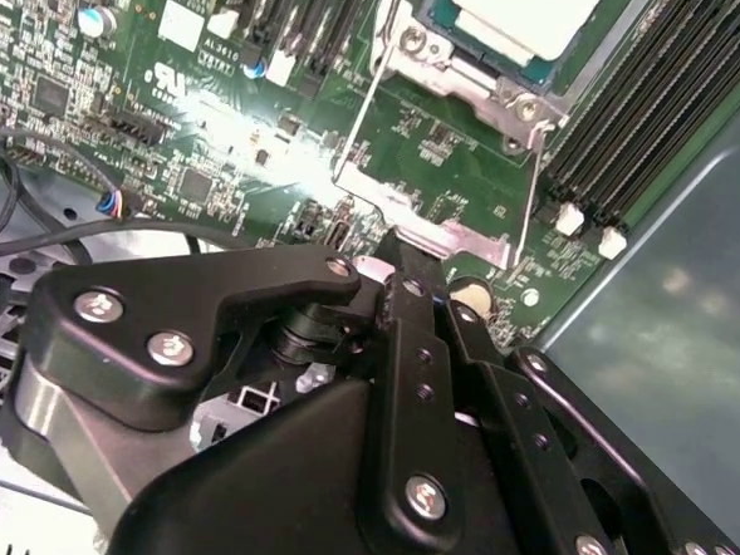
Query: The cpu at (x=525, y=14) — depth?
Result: Roughly 158 mm.
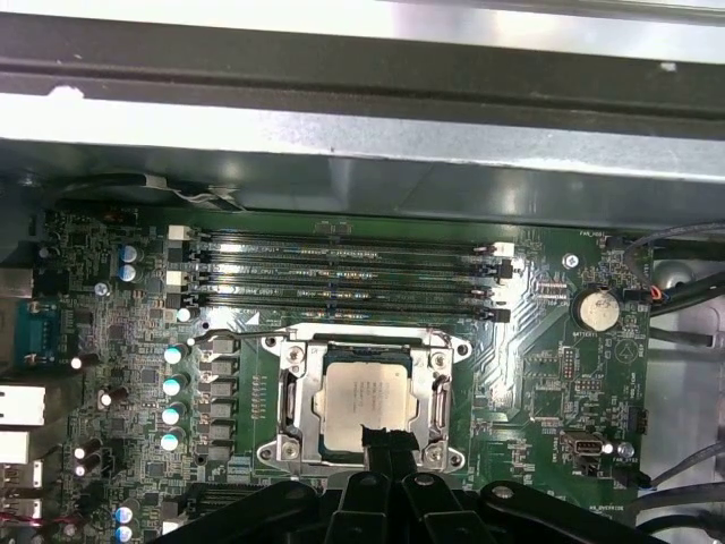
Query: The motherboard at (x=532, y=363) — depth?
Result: Roughly 227 mm.
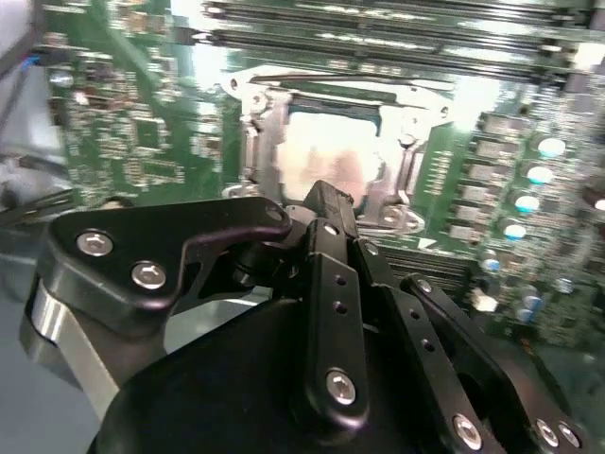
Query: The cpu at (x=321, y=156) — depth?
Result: Roughly 174 mm.
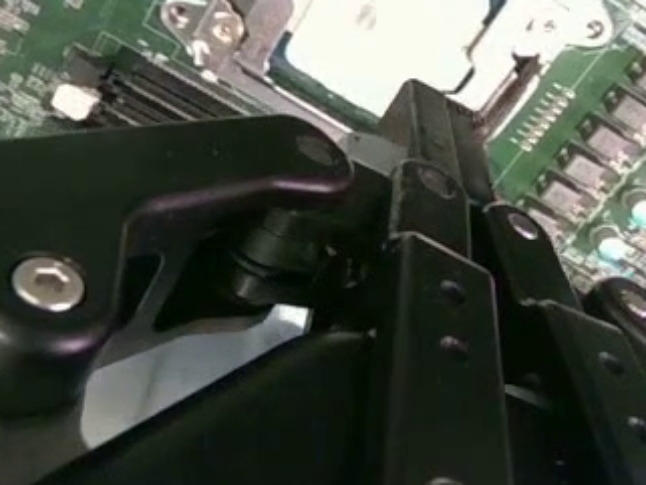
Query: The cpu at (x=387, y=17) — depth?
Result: Roughly 199 mm.
